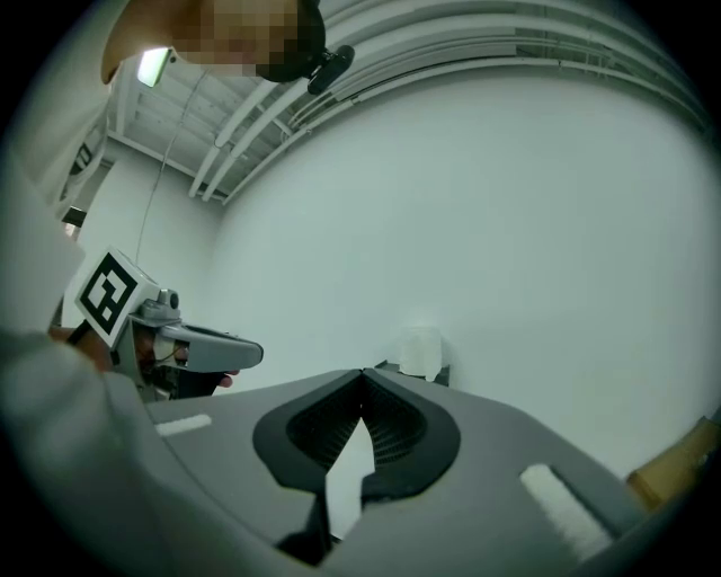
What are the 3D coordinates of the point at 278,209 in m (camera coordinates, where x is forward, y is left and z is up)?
(0.926, 0.510, 0.466)

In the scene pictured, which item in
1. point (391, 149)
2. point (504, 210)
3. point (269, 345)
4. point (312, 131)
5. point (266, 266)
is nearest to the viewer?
point (504, 210)

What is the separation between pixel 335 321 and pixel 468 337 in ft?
1.277

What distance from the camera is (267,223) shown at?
0.951 m

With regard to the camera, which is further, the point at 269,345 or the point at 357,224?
the point at 269,345

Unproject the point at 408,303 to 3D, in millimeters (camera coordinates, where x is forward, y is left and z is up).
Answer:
(446, -123, -49)

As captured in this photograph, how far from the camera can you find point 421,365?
0.971ft

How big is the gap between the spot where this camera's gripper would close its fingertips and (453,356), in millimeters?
363

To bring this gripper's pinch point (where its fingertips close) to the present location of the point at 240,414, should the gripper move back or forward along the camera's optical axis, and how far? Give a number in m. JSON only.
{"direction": "back", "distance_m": 0.058}

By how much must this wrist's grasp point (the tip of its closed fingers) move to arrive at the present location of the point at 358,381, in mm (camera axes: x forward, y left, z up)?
(-8, -5, -7)

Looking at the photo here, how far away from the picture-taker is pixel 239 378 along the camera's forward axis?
2.576 ft

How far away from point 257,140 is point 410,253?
2.082 m

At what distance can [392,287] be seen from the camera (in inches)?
18.74

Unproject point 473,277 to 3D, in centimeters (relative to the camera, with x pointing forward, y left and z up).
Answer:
(37.8, -27.5, 1.9)

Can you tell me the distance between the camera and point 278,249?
2.656 ft

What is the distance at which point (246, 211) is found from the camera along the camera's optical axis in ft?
4.134

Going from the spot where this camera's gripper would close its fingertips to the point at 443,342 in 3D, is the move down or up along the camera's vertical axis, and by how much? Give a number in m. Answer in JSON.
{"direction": "down", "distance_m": 0.086}

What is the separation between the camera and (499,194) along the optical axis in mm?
373

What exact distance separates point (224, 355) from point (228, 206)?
249.9 centimetres

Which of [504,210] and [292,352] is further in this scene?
[292,352]

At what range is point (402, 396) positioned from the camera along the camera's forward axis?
0.072 meters

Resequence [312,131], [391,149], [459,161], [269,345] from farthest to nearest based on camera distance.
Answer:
[312,131]
[269,345]
[391,149]
[459,161]

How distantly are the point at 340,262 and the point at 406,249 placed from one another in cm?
23.0

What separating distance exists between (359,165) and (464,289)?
670 mm

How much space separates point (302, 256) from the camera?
69.8 centimetres

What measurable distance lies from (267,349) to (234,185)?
2.394 m

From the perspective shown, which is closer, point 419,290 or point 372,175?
point 419,290
